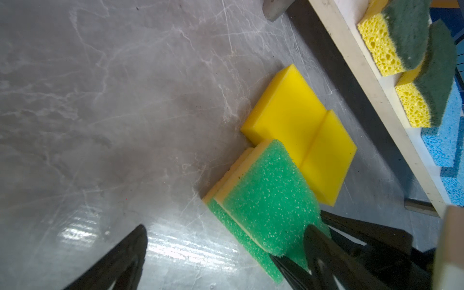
Rebuilding this photo as paper cutout layers, should the green sponge at (264,195) be placed in front of the yellow block at (327,160)? Return JSON. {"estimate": "yes"}
Considering only the green sponge at (264,195) and the yellow block at (327,160), is the green sponge at (264,195) in the foreground or the background? Return JSON. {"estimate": "the foreground"}
